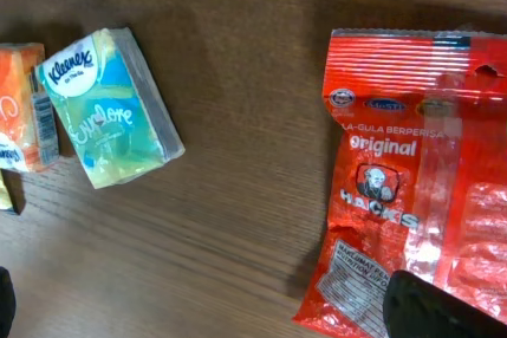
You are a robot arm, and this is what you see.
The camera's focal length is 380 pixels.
[request] If the green-and-white Kleenex tissue pack seen at 97,79 were moved slightly leftward in the frame, would it get farther from the red snack packet seen at 452,102 in the image?
[reply] yes
[request] Suppose a straight sweep across the picture passes the red snack packet seen at 452,102 and then the green-and-white Kleenex tissue pack seen at 97,79. Does it end on the right or left side?
[reply] left
